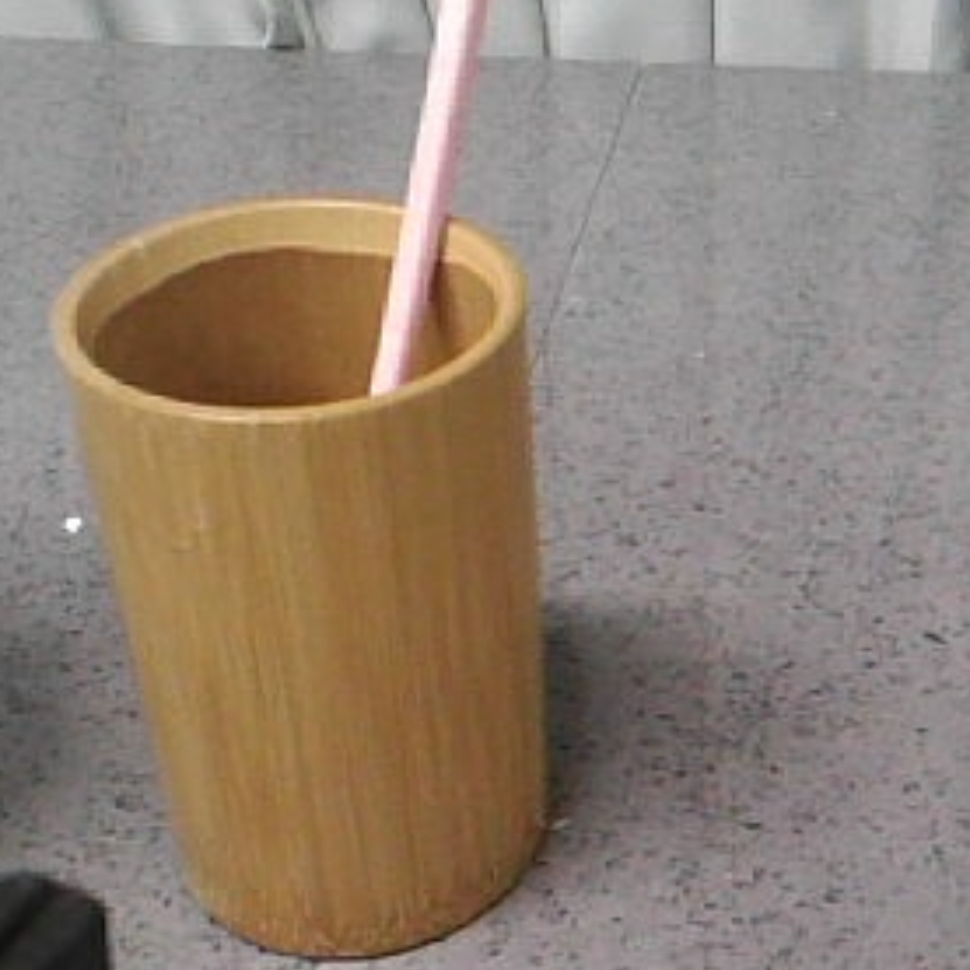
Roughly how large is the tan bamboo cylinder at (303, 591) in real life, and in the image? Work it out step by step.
Real size ≈ 14.9 cm
Endpoints: (283, 200), (323, 955)
Size in the image = √((323 - 283)² + (955 - 200)²) = 756 px
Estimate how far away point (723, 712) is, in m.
0.406
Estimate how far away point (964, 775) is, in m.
0.387
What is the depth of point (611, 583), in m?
0.446
